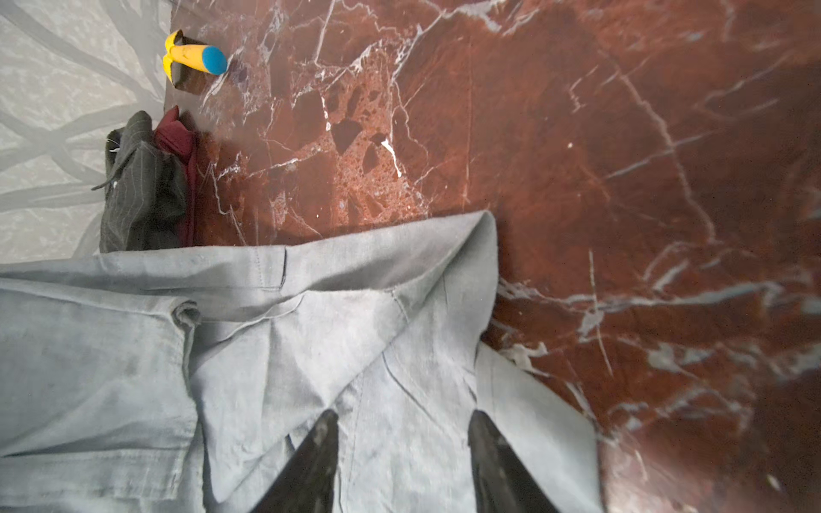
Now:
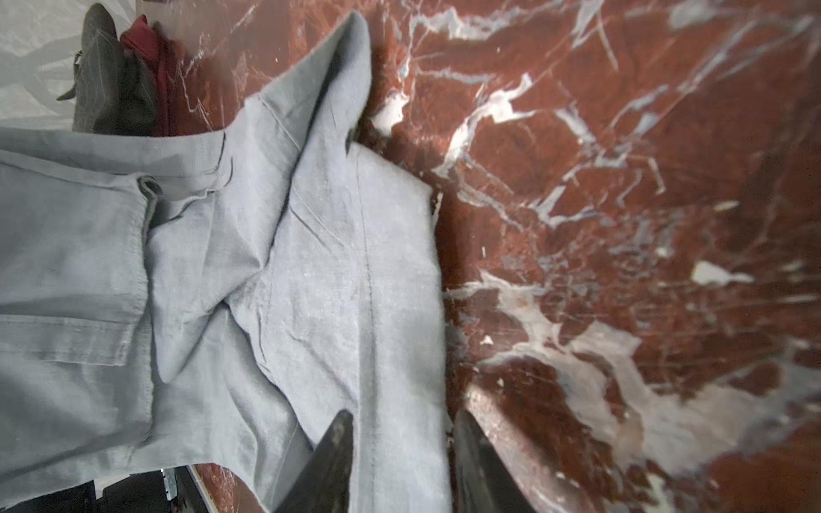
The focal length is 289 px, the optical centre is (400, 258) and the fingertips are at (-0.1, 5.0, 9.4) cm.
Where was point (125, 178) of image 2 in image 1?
[165, 304]
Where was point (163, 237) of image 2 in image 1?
[210, 362]
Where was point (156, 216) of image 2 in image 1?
[200, 342]
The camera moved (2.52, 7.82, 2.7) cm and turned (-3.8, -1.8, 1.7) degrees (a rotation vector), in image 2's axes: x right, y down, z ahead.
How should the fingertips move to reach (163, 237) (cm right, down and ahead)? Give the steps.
Same point in image 1: (210, 362)
Lens distortion: small, but non-square pixels can throw off triangulation
Estimated depth ≈ 22.0 cm
Right of the camera = (x - centre x) * depth / focal length = (163 - 400) * 22.0 / 289 = -18.0 cm
Down from the camera = (y - centre y) * depth / focal length = (237 - 258) * 22.0 / 289 = -1.6 cm
From the fingertips = (right, down, depth) - fingertips = (-18.0, -1.6, 22.0) - (-0.1, 5.0, 9.4) = (-17.9, -6.6, 12.6) cm
Would the fingertips close on that exact spot? no
